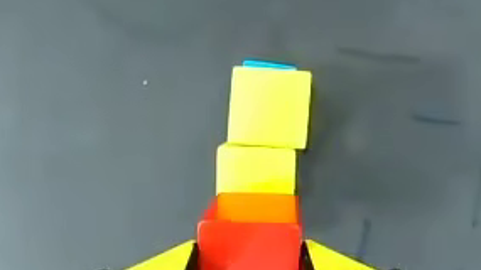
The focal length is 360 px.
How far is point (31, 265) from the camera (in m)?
0.244
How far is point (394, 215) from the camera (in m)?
0.220
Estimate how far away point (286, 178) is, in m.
0.135
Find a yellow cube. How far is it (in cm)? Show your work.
Location: (248, 169)
Opposite edges: (216, 168), (294, 168)
Span in pixels = 294 - 216 = 78 px
True span ≈ 3.0 cm
Depth = focal length * true span / span in pixels = 360 * 3.0 / 78 = 13.8 cm
